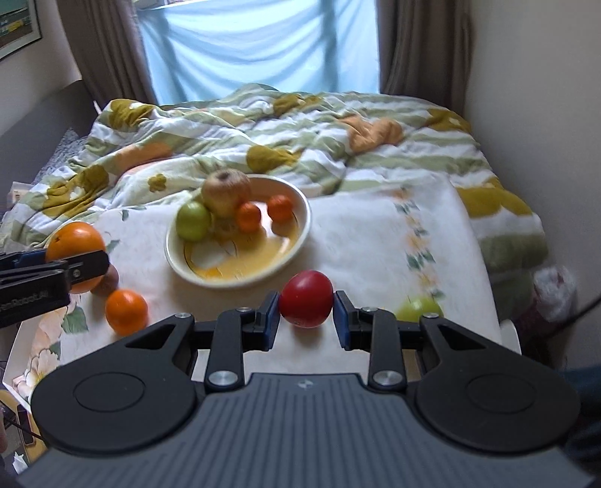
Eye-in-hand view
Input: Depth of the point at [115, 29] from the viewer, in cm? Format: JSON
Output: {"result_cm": 91.1}
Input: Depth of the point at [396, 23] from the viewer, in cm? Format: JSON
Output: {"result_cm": 96.8}
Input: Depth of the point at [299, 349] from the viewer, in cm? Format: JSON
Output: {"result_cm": 26.6}
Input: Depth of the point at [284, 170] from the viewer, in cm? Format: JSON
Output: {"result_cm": 69.1}
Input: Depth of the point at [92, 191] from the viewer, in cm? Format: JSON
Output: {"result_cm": 84.1}
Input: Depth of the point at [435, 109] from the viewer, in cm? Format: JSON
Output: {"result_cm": 99.6}
